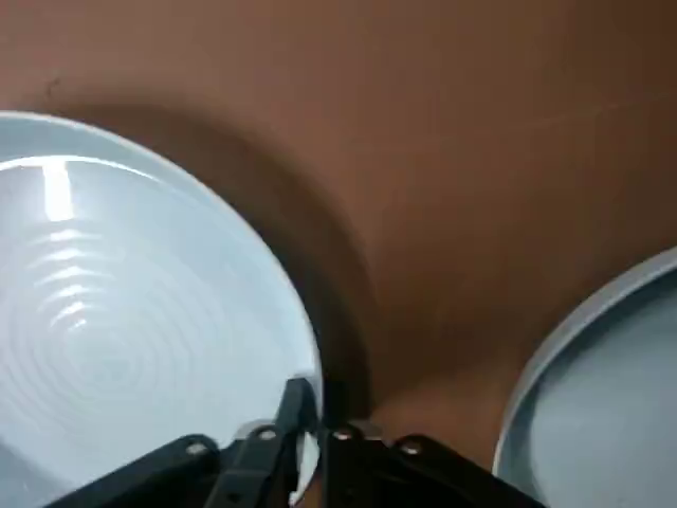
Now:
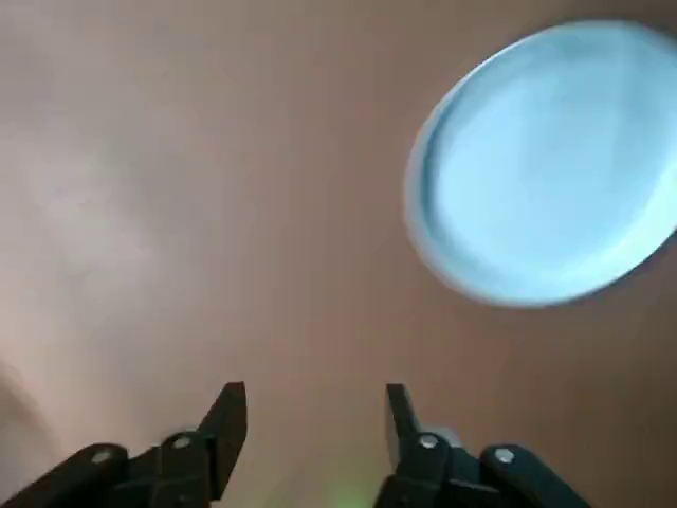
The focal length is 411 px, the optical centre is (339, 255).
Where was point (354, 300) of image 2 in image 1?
out of view
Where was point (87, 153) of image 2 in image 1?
out of view
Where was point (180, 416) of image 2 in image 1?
out of view
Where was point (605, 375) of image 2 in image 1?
out of view
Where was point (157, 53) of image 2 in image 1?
[70, 35]
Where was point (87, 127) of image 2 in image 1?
out of view
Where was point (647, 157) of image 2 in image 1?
out of view
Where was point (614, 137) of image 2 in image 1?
out of view
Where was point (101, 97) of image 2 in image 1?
out of view
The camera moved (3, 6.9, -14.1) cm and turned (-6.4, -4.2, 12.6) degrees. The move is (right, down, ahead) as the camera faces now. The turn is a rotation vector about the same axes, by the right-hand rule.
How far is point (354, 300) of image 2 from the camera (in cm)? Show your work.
In image 1: out of view, so can't triangulate
Depth by eye ≈ 34.5 cm
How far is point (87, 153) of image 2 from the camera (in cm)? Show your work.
In image 1: out of view, so can't triangulate
Depth by eye ≈ 30.4 cm
